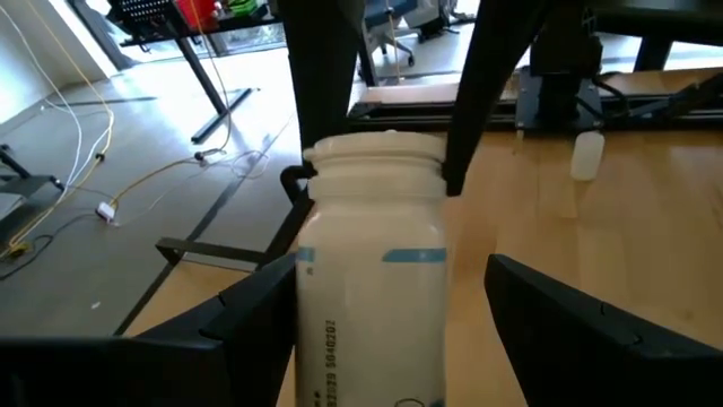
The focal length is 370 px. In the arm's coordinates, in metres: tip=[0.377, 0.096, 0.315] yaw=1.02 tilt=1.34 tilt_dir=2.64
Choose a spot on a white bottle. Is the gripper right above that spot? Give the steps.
White bottle: pixel (373, 253)
Going straight down, the gripper lands at: (398, 270)
Error right in the picture ≈ -0.003 m
Error up in the picture ≈ -0.018 m, after correcting for the viewing angle (in raw pixels, the point is above the landing spot)
Picture right, in the arm's axes = (cos(yaw), sin(yaw)) = (cos(1.02), sin(1.02)) = (0.523, 0.852)
Picture up, in the arm's axes = (-sin(yaw), cos(yaw)) = (-0.852, 0.523)
Move = error right · picture right + error up · picture up = -0.003 · (0.523, 0.852) + (-0.018) · (-0.852, 0.523) = (0.014, -0.012) m
Target = tip + move = (0.377, 0.096) + (0.014, -0.012) = (0.391, 0.084) m
Distance to move = √(0.014² + (-0.012)²) = 0.018 m
Lined up (within 0.02 m)? 0.018 < 0.02, so yes
